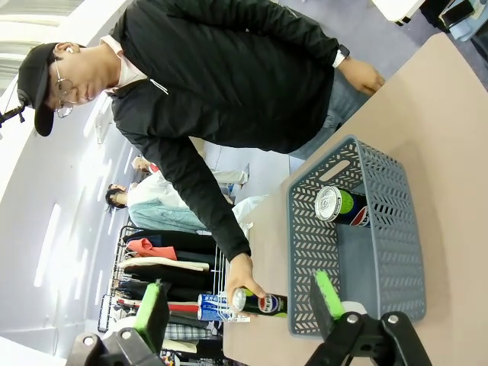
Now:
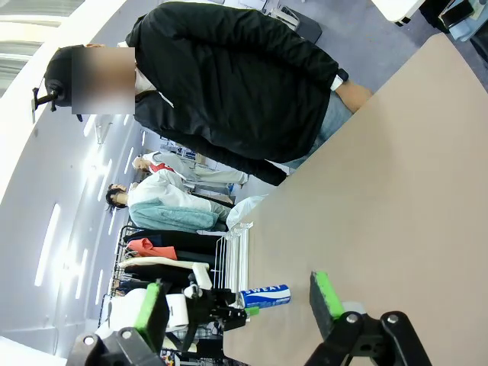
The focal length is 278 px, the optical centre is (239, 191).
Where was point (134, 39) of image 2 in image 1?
moved
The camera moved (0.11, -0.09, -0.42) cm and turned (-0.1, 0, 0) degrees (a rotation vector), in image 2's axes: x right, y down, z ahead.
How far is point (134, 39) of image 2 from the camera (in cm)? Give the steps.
In image 1: it moved, so can't triangulate
Estimated depth ≈ 59.2 cm
